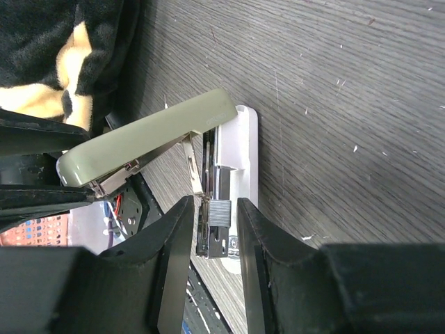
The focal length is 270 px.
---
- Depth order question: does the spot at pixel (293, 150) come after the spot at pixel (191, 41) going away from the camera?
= No.
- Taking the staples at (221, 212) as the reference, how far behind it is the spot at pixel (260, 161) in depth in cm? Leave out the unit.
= 3.1
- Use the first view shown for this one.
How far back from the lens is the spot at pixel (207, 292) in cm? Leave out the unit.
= 24.2
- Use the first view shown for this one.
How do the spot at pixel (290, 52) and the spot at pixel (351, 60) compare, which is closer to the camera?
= spot at pixel (351, 60)
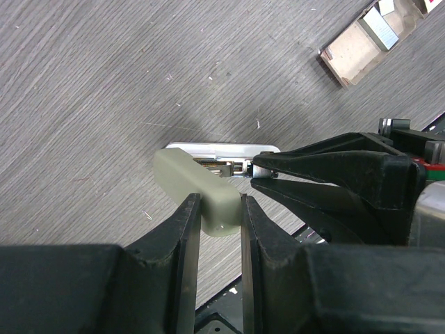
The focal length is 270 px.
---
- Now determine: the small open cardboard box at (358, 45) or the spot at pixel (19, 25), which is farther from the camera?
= small open cardboard box at (358, 45)
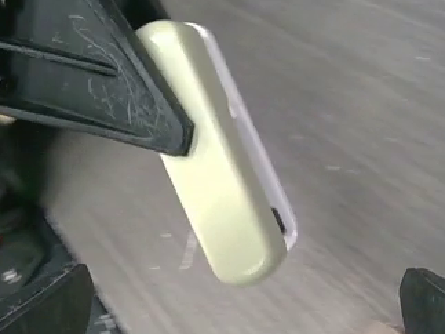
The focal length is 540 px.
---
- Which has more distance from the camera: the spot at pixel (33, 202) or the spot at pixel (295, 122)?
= spot at pixel (33, 202)
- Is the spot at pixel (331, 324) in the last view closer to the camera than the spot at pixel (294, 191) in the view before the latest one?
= No.
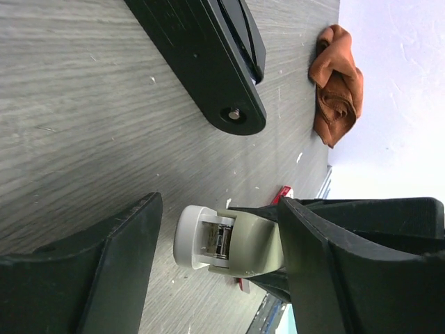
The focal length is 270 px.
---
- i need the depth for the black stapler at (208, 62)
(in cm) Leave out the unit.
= 14.5
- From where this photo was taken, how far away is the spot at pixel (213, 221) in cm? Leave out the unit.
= 13.5
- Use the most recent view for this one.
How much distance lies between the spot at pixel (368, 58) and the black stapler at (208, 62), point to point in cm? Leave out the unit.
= 60.2
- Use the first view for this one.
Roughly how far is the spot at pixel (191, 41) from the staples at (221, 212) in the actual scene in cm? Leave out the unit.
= 16.3
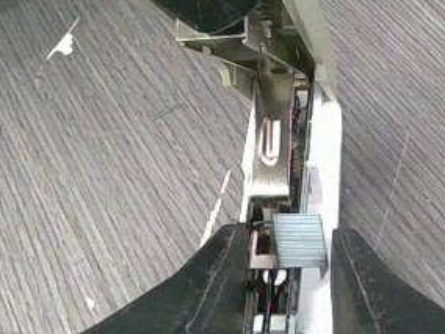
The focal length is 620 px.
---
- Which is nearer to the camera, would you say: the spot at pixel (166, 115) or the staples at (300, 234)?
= staples at (300, 234)
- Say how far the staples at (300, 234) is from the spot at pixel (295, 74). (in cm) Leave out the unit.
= 3.9
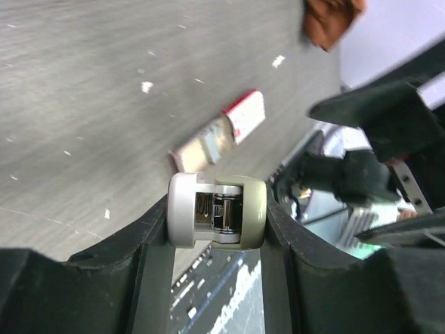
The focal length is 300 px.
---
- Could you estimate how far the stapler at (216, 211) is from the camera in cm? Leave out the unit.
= 11.2
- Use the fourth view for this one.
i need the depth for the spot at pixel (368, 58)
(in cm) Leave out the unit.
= 60.7
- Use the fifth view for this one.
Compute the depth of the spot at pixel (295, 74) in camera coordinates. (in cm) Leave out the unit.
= 14.6
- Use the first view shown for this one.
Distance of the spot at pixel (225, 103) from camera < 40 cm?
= Yes.
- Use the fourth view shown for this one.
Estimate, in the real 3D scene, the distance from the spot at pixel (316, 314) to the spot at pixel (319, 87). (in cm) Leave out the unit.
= 44.9
